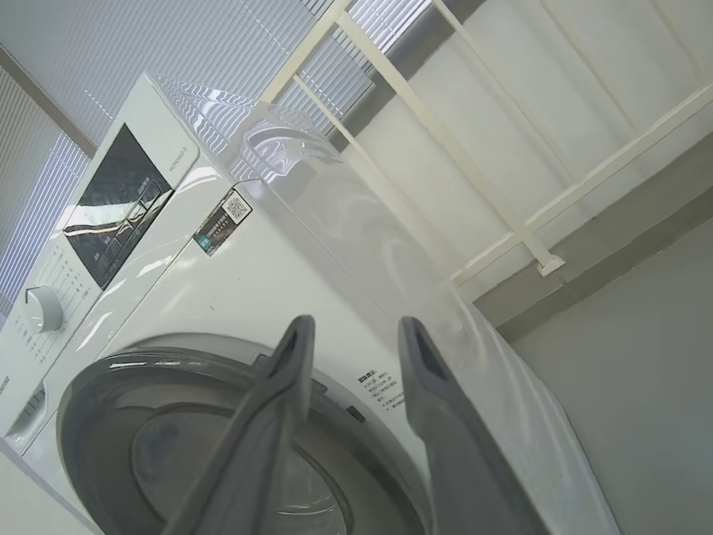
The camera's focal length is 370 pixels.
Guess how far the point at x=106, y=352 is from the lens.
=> Approx. 39.3 cm.
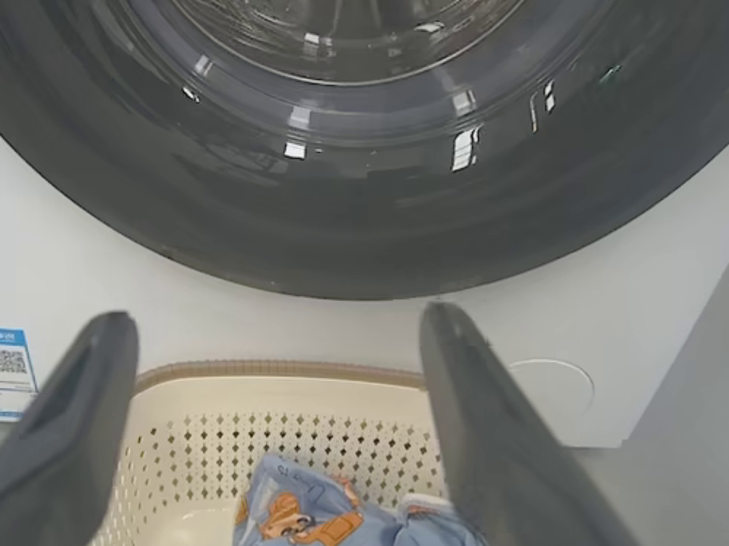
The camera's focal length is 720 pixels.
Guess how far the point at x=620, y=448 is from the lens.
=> Approx. 69.6 cm.
